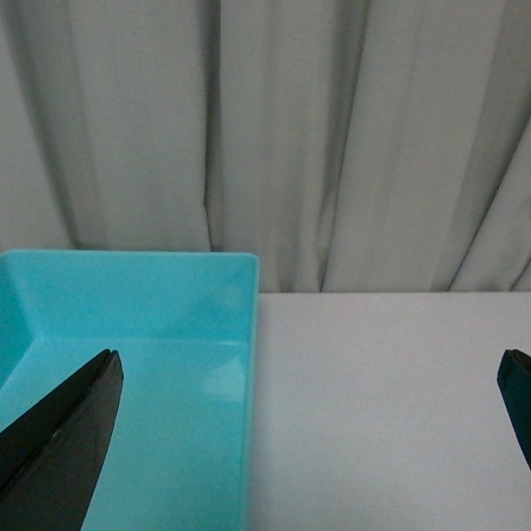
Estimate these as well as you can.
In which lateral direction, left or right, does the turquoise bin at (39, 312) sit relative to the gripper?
Left
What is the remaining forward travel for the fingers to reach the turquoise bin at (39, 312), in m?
0.300m
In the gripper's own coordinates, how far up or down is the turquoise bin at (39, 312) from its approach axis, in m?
Down by 0.214m
